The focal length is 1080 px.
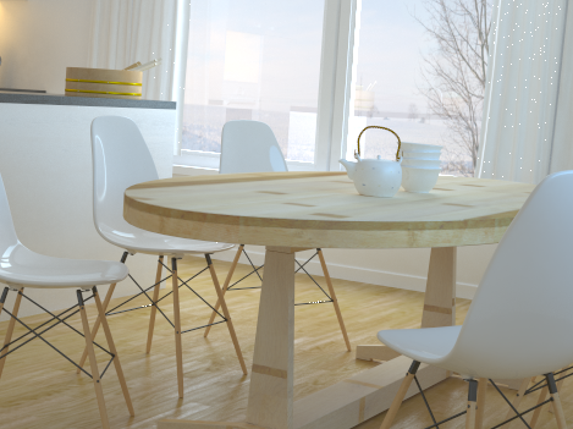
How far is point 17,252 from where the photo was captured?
3249 millimetres

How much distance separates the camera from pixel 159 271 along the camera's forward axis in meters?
4.00

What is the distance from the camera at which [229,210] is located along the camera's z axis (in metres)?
2.59

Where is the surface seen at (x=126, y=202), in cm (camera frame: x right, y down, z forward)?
(-42, -3, 280)

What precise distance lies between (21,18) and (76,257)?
2.94 meters

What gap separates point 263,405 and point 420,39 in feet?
11.1

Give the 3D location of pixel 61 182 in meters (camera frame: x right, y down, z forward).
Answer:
(-0.99, -0.14, 4.74)

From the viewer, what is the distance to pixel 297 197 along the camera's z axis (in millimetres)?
3056

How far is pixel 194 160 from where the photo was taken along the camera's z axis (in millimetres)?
6695

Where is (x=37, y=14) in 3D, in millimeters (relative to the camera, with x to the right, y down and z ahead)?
(-1676, -1347, 7181)

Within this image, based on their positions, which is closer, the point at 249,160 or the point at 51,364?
the point at 51,364

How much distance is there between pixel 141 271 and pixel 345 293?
3.61 ft

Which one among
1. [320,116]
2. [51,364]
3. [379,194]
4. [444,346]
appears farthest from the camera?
[320,116]

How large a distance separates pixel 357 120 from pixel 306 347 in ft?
6.82

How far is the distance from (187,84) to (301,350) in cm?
280

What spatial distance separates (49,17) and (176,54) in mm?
1129

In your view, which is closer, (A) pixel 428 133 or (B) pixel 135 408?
(B) pixel 135 408

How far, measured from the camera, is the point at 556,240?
2.18 meters

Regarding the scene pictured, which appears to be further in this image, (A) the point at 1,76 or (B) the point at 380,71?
(A) the point at 1,76

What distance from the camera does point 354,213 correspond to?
2725 millimetres

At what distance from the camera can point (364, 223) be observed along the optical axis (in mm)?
2575

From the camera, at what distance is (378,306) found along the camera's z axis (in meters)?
5.43

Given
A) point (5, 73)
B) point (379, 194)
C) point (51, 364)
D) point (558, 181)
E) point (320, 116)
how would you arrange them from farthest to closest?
point (5, 73), point (320, 116), point (51, 364), point (379, 194), point (558, 181)
